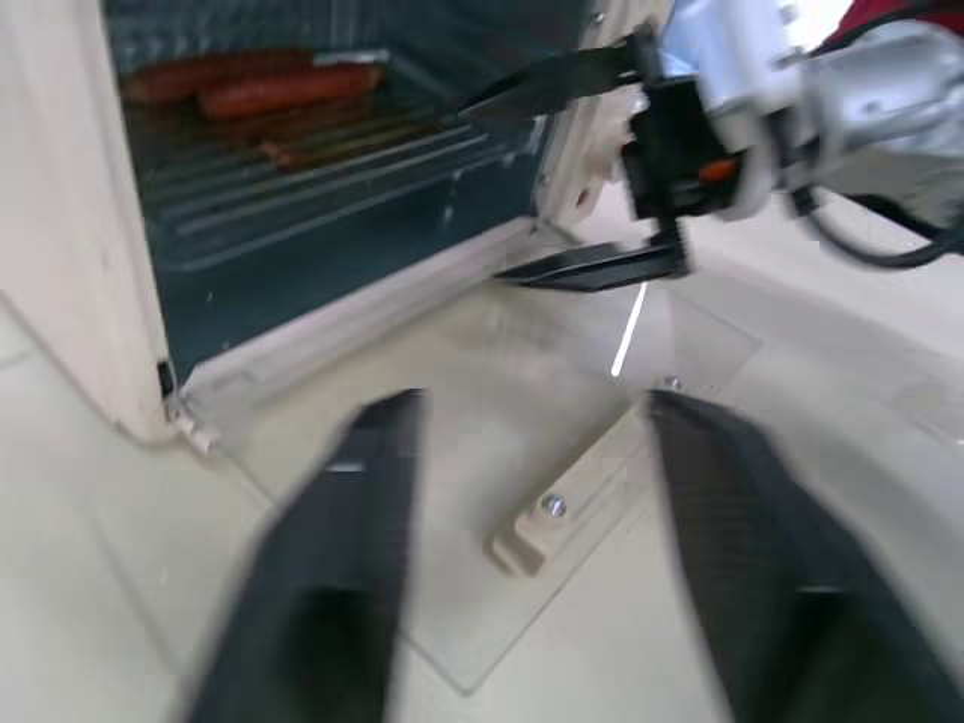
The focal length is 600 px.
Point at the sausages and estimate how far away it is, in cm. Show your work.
Pixel: (249, 89)
Edges: (286, 71), (293, 108)
Apparent size = sqrt((293 - 286)**2 + (108 - 71)**2) = 38 px
Real size ~ 2.1 cm
Depth = focal length * real size / apparent size = 600 * 2.1 / 38 = 33.2 cm
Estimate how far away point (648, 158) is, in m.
0.27
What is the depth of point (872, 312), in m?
0.45
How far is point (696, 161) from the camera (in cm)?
25.3
